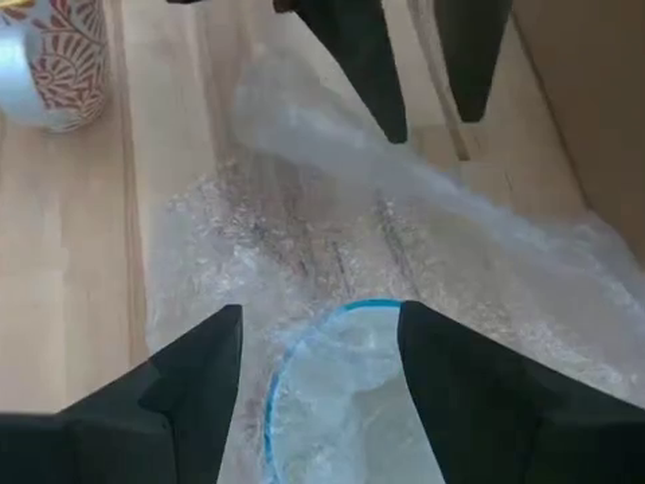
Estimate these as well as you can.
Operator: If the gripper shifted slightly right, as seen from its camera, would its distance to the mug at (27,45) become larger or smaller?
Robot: larger
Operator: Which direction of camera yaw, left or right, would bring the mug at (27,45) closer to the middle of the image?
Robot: left
